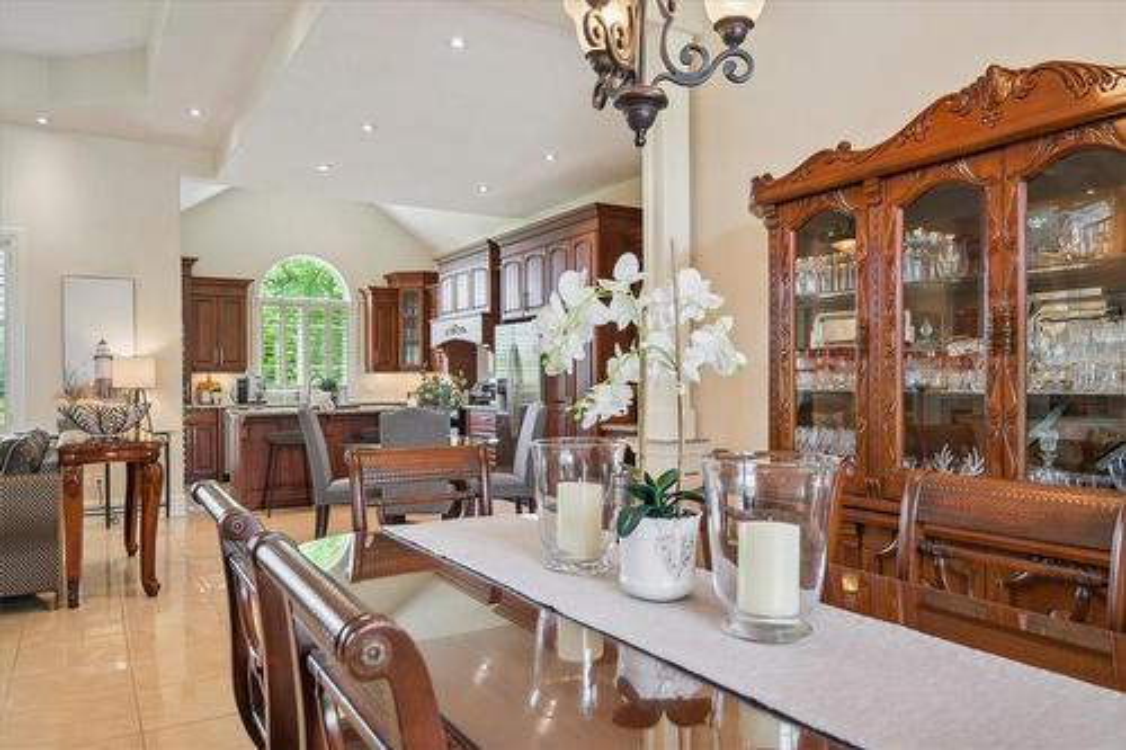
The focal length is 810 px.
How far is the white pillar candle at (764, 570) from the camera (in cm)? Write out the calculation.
Opposite edges: (768, 520), (767, 618)
True span ~ 14.1 cm
Span in pixels = sqrt((768 - 767)**2 + (618 - 520)**2) = 98 px
Distance from the camera = focal length * true span / span in pixels = 810 * 14.1 / 98 = 116.5 cm
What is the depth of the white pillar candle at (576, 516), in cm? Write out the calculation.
Opposite edges: (580, 481), (580, 559)
True span ~ 15.1 cm
Span in pixels = 559 - 481 = 78 px
Distance from the camera = focal length * true span / span in pixels = 810 * 15.1 / 78 = 156.8 cm
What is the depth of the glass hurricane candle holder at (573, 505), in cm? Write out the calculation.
Opposite edges: (578, 436), (578, 573)
True span ~ 26.2 cm
Span in pixels = 573 - 436 = 137 px
Distance from the camera = focal length * true span / span in pixels = 810 * 26.2 / 137 = 154.9 cm
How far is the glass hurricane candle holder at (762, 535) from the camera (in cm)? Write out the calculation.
Opposite edges: (769, 452), (769, 642)
True span ~ 27.9 cm
Span in pixels = 642 - 452 = 190 px
Distance from the camera = focal length * true span / span in pixels = 810 * 27.9 / 190 = 118.9 cm
